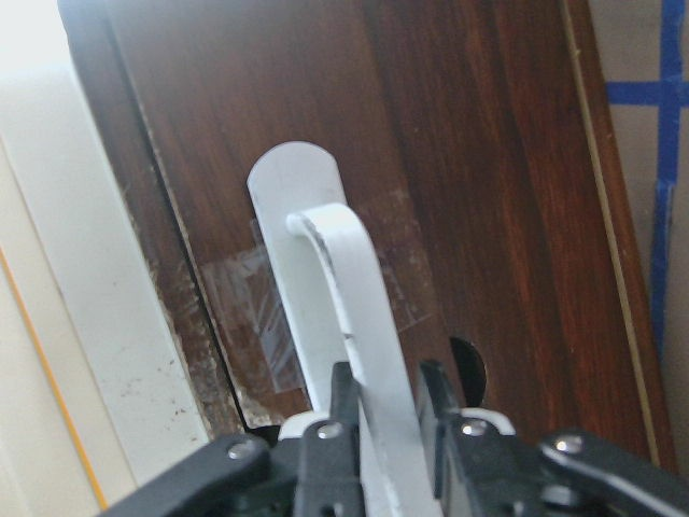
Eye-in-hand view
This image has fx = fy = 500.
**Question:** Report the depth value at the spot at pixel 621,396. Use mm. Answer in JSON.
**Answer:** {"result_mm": 241}

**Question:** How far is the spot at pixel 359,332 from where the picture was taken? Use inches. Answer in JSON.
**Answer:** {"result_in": 5.8}

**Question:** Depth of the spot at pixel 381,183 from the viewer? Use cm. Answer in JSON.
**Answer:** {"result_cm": 20.3}

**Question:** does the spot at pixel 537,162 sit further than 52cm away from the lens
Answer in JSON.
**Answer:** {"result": false}

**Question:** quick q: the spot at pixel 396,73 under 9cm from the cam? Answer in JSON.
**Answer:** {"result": false}

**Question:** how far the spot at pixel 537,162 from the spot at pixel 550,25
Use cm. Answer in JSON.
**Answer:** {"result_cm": 5.8}

